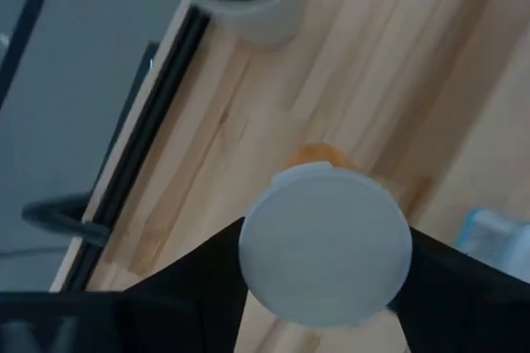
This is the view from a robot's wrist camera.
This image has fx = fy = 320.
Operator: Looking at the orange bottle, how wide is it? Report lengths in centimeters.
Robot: 4.4 cm
